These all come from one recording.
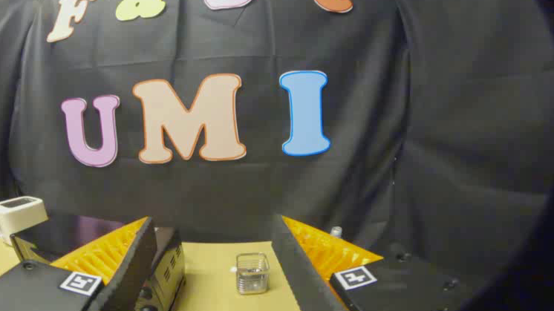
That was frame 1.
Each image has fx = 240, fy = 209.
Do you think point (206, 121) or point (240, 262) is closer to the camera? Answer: Point (240, 262).
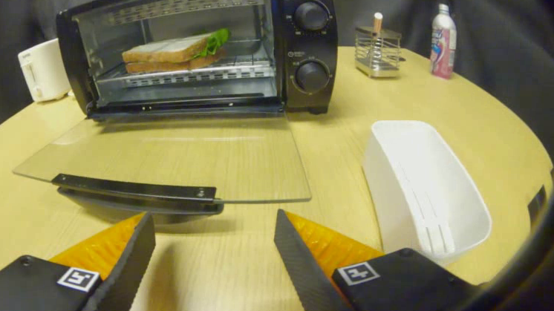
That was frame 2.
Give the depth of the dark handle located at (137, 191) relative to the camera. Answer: About 13.4cm.
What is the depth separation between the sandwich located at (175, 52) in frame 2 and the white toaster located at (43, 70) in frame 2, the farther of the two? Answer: About 8.5cm.
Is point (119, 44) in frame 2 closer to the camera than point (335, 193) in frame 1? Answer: Yes.
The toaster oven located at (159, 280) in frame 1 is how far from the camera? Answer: About 34.5cm.
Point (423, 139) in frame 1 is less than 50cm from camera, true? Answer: No.
